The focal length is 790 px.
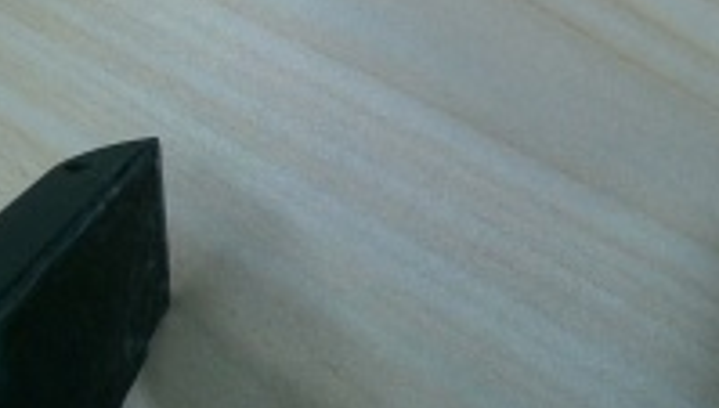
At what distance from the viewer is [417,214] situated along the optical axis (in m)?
0.110

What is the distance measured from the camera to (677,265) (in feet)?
0.348

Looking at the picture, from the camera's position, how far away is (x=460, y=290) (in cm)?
10.6

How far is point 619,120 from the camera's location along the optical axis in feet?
0.377

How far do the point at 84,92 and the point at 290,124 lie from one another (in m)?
0.032

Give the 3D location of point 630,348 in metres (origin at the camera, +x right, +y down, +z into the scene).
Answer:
(0.035, 0.018, 0.102)

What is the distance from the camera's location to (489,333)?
0.340 ft

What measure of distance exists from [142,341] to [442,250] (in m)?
0.040

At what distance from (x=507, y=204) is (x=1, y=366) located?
7.0 centimetres

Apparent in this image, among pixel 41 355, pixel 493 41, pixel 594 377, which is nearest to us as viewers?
pixel 41 355

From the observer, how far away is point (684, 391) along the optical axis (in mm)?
99

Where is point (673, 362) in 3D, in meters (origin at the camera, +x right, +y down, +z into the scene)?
(0.040, 0.020, 0.101)

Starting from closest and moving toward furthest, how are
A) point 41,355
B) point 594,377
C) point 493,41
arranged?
point 41,355, point 594,377, point 493,41

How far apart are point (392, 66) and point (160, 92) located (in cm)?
3.5

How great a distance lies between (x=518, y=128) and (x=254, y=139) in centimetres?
3.9

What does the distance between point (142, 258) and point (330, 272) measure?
30 millimetres

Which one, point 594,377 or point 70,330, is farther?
point 594,377

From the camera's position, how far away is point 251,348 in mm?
104

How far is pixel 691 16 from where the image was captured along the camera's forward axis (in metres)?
0.122

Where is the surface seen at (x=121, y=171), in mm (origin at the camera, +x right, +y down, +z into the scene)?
(-23, -3, 79)

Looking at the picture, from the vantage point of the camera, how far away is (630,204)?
0.360 ft

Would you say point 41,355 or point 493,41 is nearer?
point 41,355

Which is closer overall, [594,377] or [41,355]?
[41,355]
